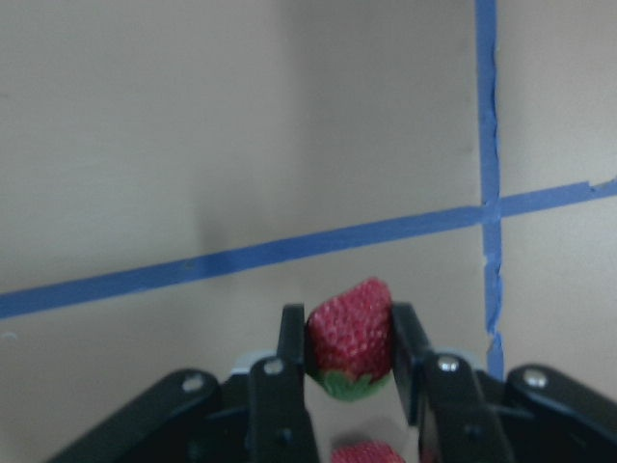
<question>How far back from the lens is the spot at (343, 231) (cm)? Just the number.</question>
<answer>19.1</answer>
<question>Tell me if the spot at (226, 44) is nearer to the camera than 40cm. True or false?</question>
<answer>true</answer>
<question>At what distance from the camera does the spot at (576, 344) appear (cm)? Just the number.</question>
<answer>23.8</answer>
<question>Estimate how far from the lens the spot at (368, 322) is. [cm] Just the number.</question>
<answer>15.0</answer>
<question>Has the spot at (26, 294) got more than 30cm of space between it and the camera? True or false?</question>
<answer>false</answer>
